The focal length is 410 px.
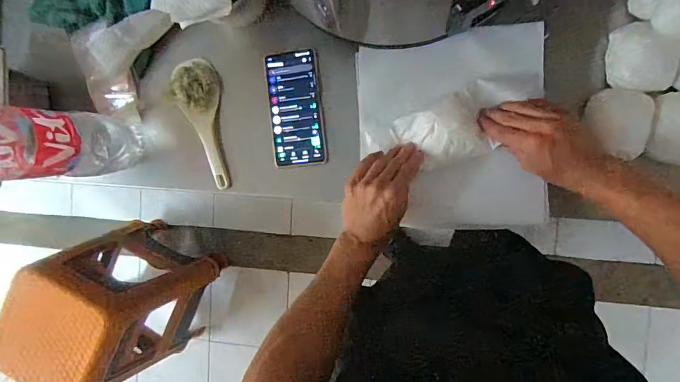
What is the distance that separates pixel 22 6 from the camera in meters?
0.649

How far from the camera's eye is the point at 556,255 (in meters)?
1.322

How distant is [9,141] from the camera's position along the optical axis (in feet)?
1.587

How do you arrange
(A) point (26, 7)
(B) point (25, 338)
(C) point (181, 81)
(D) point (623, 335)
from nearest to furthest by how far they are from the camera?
1. (C) point (181, 81)
2. (A) point (26, 7)
3. (B) point (25, 338)
4. (D) point (623, 335)

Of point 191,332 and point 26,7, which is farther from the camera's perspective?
point 191,332

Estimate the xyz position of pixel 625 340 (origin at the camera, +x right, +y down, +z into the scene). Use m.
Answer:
(0.856, 0.448, 1.219)

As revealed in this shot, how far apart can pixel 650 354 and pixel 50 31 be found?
1672mm

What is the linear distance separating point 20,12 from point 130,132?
282mm

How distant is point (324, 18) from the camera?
0.533 m

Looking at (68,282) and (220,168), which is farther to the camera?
(68,282)

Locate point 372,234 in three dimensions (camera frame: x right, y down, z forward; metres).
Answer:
(0.042, 0.055, 0.512)

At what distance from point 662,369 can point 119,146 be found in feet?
5.007

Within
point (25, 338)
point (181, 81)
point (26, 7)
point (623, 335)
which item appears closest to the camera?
point (181, 81)

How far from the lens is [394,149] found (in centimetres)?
56.8

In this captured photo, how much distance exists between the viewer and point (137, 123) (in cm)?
62.2

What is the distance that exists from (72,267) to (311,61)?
0.883 metres

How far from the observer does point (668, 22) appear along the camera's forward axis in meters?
0.480

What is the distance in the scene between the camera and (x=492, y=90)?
0.545m

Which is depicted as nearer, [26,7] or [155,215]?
[26,7]

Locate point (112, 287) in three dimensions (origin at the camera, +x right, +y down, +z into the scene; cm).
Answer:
(-62.6, 26.5, 111.9)

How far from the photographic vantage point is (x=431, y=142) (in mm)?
543

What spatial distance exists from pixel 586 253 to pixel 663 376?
40.1cm

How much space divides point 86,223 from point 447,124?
1.819m
